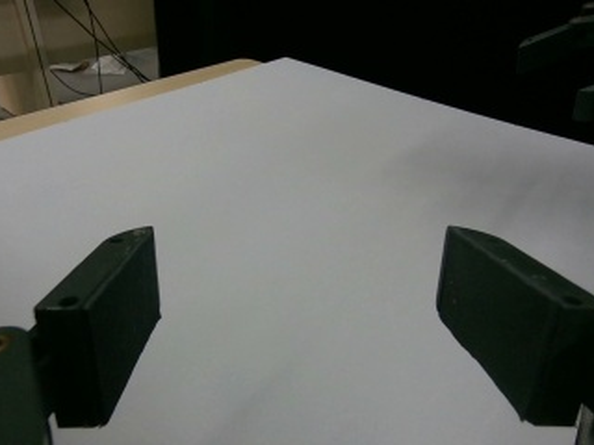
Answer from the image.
**which one is more distant the spot at pixel (234, 362) or the spot at pixel (518, 139)**
Probably the spot at pixel (518, 139).

**If I drew a straight line from the spot at pixel (65, 71) to the spot at pixel (554, 32), how long would it be (centimetres)?**
Looks like 268.6 centimetres.

**the depth at the spot at pixel (36, 71) (centimetres)?**
Its depth is about 150.9 centimetres.

**Which has more distance from the camera: the spot at pixel (554, 32) or the spot at pixel (437, 190)?**
I think the spot at pixel (437, 190).

